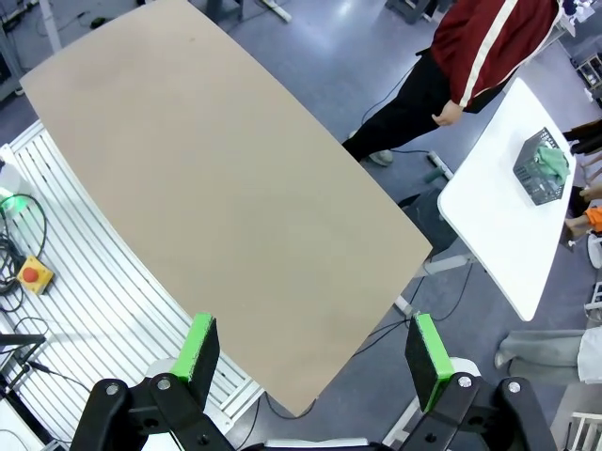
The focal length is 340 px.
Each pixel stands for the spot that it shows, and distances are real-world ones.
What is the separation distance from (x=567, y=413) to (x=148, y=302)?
3.535 m

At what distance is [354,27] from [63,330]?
2.747 meters

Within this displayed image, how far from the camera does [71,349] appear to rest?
697mm

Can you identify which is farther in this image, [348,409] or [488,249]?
[348,409]

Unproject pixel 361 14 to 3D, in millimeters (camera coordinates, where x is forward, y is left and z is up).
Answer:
(2476, -504, 1873)

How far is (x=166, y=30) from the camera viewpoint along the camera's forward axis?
0.856 meters

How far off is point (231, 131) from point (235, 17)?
1.783 meters

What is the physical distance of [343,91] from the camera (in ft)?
7.038

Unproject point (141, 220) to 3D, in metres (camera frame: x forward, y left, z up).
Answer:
(0.712, 0.364, 0.029)

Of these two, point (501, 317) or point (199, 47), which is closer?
point (199, 47)

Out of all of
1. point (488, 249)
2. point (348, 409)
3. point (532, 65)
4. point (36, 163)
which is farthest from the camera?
point (532, 65)

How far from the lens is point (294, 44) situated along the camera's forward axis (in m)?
2.132

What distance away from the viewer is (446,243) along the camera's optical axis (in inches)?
60.89

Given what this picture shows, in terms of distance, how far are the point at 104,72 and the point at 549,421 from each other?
369.0 centimetres

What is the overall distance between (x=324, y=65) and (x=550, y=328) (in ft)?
9.112

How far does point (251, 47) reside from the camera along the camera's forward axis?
2.017 m

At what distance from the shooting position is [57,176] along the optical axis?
78.8cm

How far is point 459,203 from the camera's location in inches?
40.83

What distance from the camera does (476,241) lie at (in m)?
1.023

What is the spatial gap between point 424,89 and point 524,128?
0.616 metres

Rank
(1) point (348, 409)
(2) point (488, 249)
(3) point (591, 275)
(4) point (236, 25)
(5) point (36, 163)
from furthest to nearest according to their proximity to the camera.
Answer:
1. (3) point (591, 275)
2. (4) point (236, 25)
3. (1) point (348, 409)
4. (2) point (488, 249)
5. (5) point (36, 163)

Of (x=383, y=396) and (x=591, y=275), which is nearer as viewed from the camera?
(x=383, y=396)

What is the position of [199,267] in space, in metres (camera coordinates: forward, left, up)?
(0.729, 0.227, -0.076)
